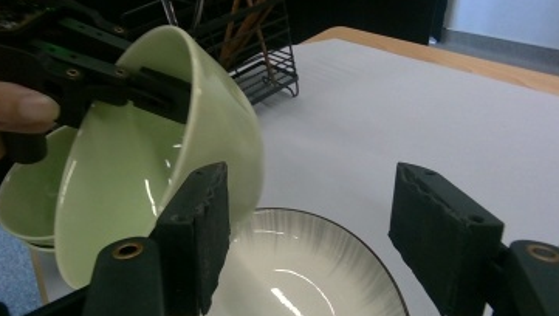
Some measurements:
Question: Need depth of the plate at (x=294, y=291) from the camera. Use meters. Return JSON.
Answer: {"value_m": 0.229}

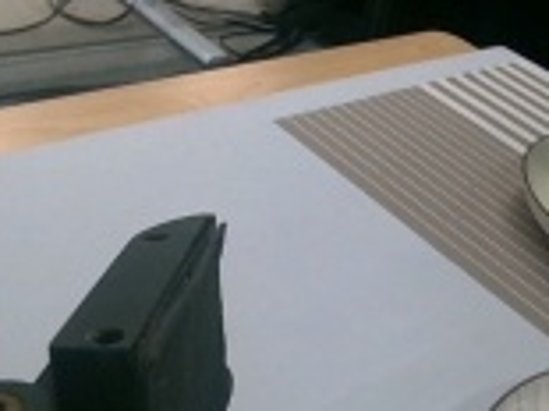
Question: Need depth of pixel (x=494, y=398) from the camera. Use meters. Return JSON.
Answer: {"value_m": 0.357}

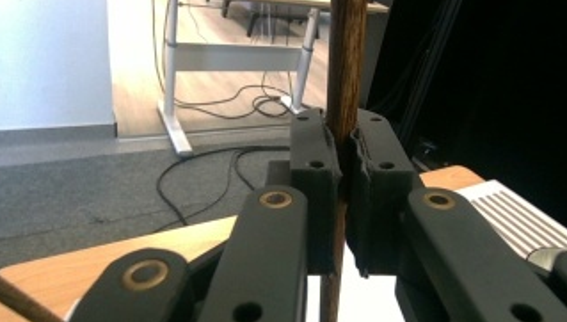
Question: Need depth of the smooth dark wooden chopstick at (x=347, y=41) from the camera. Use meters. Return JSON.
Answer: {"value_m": 0.089}

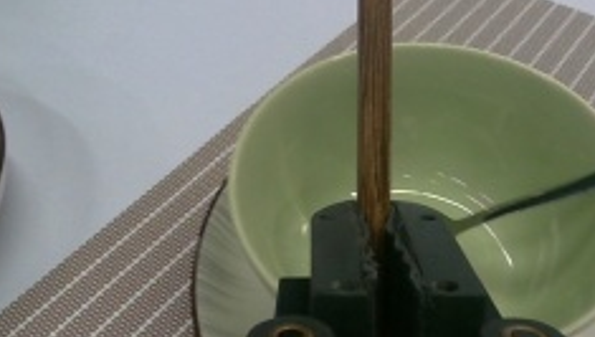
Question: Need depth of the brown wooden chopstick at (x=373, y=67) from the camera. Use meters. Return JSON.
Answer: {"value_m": 0.091}

